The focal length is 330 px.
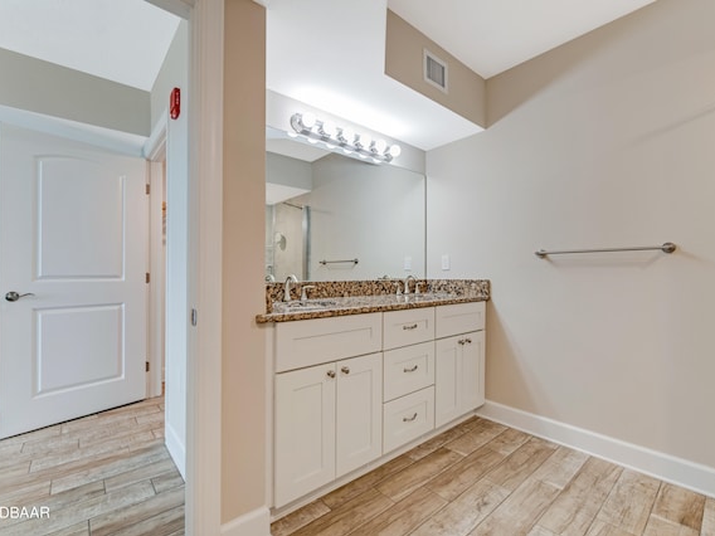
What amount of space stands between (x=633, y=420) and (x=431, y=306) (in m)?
1.22

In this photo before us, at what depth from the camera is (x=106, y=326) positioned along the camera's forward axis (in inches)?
96.3

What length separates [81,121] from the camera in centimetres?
223

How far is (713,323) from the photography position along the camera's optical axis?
1.58m

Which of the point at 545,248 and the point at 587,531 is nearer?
the point at 587,531

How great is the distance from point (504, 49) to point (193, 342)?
2469mm

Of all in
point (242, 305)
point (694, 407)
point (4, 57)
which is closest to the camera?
point (242, 305)

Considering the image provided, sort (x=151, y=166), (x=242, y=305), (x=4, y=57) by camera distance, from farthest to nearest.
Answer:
1. (x=151, y=166)
2. (x=4, y=57)
3. (x=242, y=305)

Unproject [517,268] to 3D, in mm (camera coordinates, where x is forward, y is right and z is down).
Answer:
(2239, 1083, 5)

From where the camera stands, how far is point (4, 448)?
74.5 inches

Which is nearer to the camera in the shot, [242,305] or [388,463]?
[242,305]

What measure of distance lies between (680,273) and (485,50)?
5.58 feet

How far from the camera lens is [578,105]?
200cm

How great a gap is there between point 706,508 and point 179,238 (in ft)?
9.01

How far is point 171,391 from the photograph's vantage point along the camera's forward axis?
6.04 feet

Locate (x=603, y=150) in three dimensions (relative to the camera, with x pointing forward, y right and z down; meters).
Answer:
(1.90, 1.40, -0.67)

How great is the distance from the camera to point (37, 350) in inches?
85.1

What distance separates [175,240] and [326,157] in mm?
1077

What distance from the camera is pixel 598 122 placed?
192cm

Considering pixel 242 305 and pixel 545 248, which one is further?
pixel 545 248

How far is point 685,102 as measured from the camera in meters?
1.65

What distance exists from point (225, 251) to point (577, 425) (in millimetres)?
2205

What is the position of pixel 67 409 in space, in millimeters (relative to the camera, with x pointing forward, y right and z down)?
(2253, -2032, 991)
